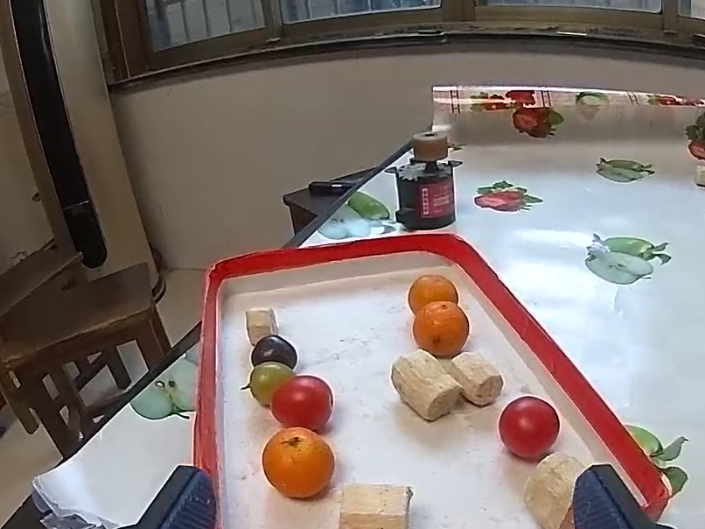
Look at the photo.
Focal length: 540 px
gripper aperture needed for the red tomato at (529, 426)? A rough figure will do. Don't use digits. Three centimetres.
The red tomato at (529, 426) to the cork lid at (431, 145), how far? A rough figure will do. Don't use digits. Thirty-two centimetres.
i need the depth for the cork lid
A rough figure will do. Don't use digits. Fifty centimetres.
